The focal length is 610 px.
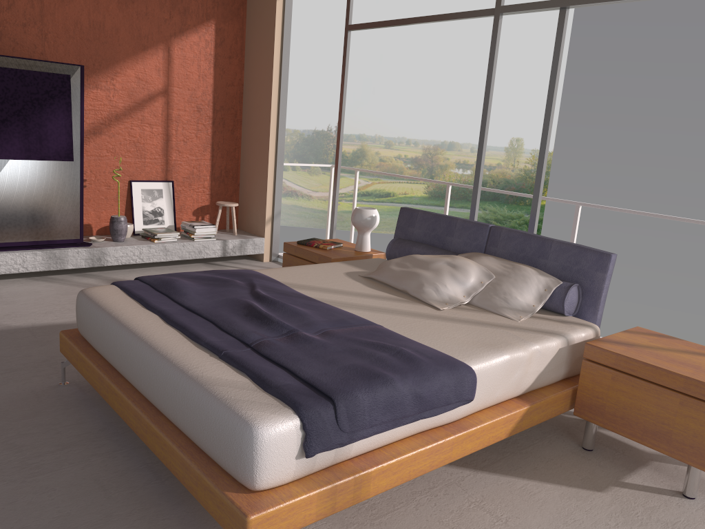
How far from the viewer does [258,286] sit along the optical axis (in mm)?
3368

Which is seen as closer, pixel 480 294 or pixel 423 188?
pixel 480 294

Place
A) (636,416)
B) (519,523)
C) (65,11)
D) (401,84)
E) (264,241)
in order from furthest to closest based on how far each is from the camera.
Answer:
(401,84)
(264,241)
(65,11)
(636,416)
(519,523)

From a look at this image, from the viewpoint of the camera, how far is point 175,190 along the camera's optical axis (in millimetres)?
6497

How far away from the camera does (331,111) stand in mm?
22811

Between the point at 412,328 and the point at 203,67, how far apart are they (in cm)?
456

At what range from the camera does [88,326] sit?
3.04 metres

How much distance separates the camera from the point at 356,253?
15.5 ft

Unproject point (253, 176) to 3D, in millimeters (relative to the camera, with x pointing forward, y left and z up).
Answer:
(6735, 1090, 968)

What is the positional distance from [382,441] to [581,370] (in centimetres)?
126

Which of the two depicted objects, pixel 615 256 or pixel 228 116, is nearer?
pixel 615 256

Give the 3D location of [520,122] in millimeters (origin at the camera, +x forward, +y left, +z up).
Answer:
(23001, -6342, 5356)

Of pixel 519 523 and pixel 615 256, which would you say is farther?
pixel 615 256

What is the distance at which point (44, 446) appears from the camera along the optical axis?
273 cm

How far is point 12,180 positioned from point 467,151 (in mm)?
19837

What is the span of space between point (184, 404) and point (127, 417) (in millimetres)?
524

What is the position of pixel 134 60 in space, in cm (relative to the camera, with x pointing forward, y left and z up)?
(594, 212, 199)

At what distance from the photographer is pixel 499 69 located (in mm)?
22572

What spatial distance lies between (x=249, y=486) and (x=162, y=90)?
5.13 m

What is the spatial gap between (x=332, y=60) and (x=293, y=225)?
20.7ft

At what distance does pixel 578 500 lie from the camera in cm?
266

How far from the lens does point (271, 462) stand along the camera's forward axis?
197cm

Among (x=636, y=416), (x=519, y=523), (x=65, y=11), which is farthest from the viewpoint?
(x=65, y=11)
